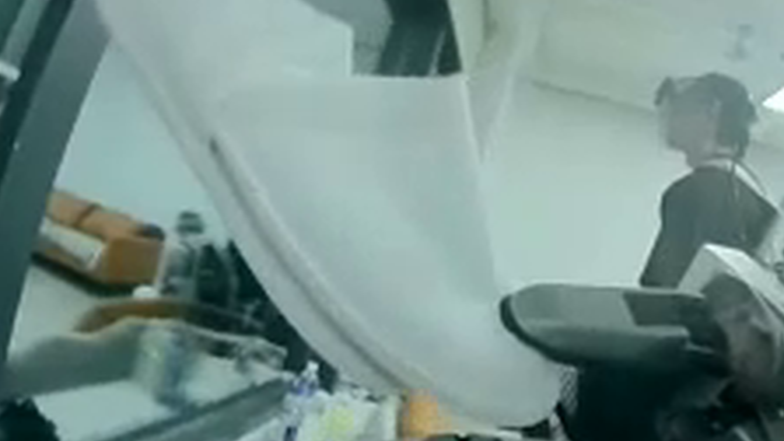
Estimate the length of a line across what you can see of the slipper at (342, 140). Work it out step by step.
Physical size ≈ 10.1 cm
Edge pixels: (220, 215), (447, 77)
Apparent size = sqrt((447 - 220)^2 + (215 - 77)^2) = 266 px
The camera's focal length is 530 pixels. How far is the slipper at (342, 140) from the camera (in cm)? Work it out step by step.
Depth = focal length * physical size / apparent size = 530 * 10.1 / 266 = 20.1 cm
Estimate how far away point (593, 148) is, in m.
3.984
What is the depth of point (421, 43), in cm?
229.8
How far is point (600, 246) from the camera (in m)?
3.807
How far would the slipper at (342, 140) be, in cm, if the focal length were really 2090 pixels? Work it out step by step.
Depth = focal length * physical size / apparent size = 2090 * 10.1 / 266 = 79.4 cm
